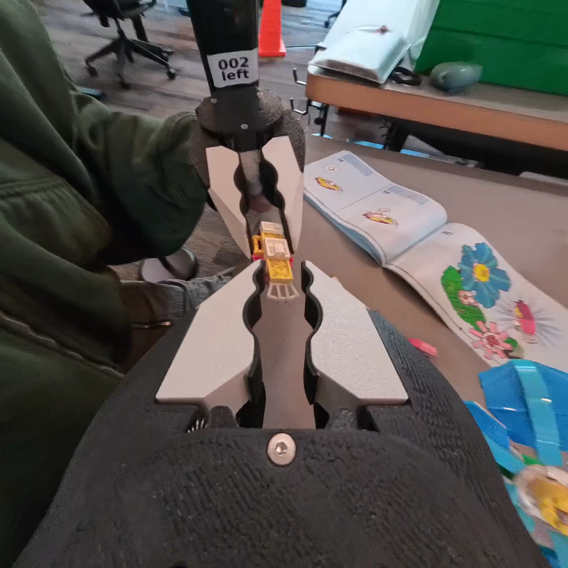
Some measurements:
Of pixel (234, 364) and pixel (10, 203), the camera is farther from pixel (10, 203).
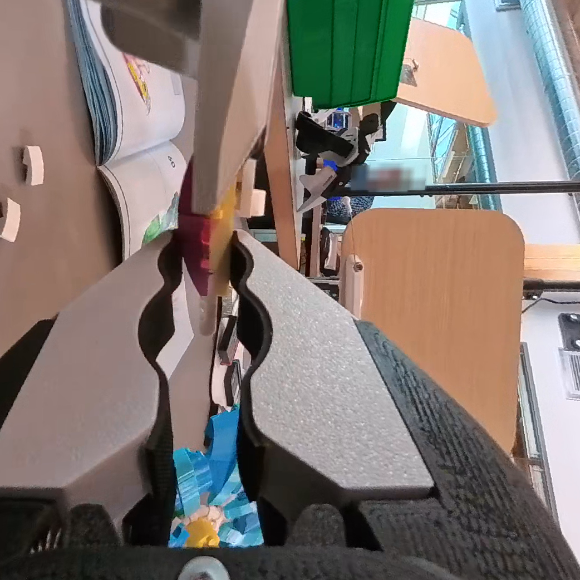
Of pixel (158, 311) and pixel (69, 4), the camera is farther from pixel (69, 4).
